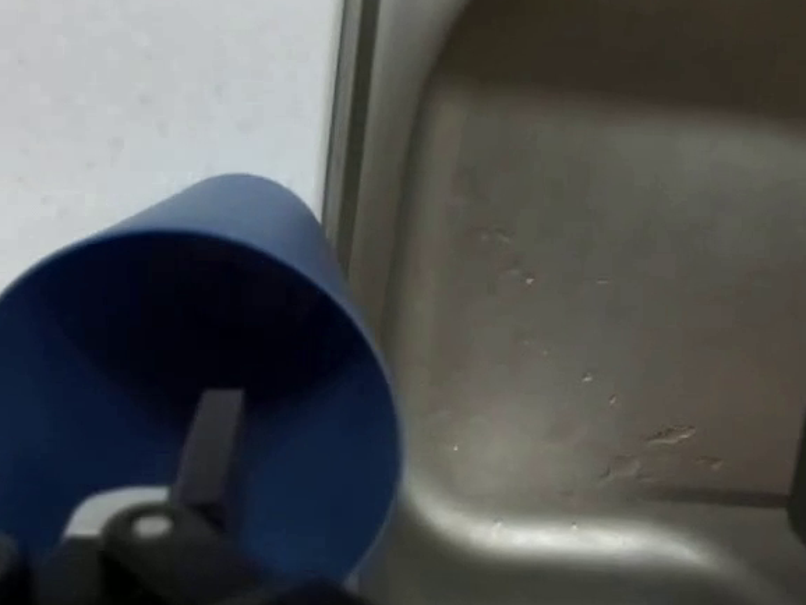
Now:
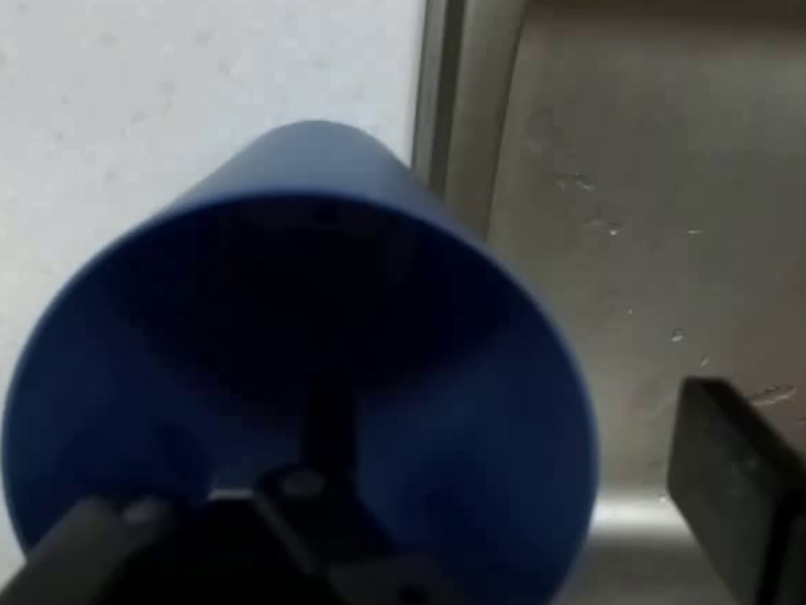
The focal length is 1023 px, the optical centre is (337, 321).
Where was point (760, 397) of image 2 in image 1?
[663, 436]
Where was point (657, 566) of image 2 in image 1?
[570, 587]
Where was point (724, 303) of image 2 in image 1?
[631, 347]
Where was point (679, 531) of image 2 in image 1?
[599, 556]
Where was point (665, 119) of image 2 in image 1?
[577, 180]
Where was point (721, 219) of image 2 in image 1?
[628, 271]
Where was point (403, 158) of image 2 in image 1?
[314, 209]
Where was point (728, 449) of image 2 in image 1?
on the gripper
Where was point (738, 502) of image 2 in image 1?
on the gripper
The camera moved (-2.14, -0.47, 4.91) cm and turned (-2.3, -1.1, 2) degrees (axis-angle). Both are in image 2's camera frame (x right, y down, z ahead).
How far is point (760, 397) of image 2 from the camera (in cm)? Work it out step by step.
Match in image 1: (663, 436)
Lens distortion: small
Corrected for the turn = (663, 436) rotated by (2.3, 1.1, -2) degrees = (687, 383)
Shift in x = 687 - 760 = -73 px
Pixels from centre = 687 - 337 = 350 px
Depth = (focal length * move right - pixels from centre * move ahead) / shift = (1023 * (-2.14) - 350 * 4.91) / (-73) = (-2189.22 - 1718.5) / (-73) = -3907.72 / (-73) = 53.5 cm
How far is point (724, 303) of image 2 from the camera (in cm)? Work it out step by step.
Match in image 1: (631, 347)
Lens distortion: small
Corrected for the turn = (631, 347) rotated by (2.3, 1.1, -2) degrees = (652, 295)
Shift in x = 652 - 724 = -72 px
Pixels from centre = 652 - 337 = 315 px
Depth = (focal length * move right - pixels from centre * move ahead) / shift = (1023 * (-2.14) - 315 * 4.91) / (-72) = (-2189.22 - 1546.65) / (-72) = -3735.87 / (-72) = 51.9 cm
